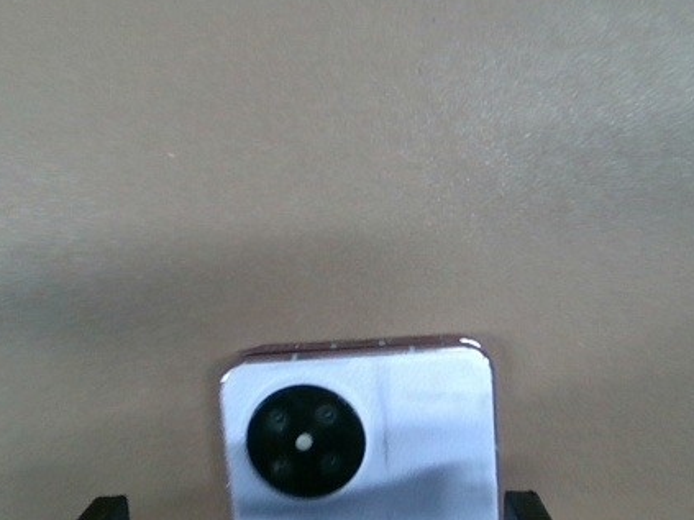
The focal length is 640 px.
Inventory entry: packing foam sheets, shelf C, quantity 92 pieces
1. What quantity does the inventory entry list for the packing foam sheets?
The entry lists 92 pieces.
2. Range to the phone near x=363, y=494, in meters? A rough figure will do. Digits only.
0.16
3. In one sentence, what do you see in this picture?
A pale phone with a round black camera module lies back-side up on a plain brownish surface, with two dark gripper tips at the bottom edge.
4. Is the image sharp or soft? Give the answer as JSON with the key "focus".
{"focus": "soft"}
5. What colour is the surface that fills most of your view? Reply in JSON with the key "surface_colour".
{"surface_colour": "brown"}
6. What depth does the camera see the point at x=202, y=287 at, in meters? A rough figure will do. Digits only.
0.18
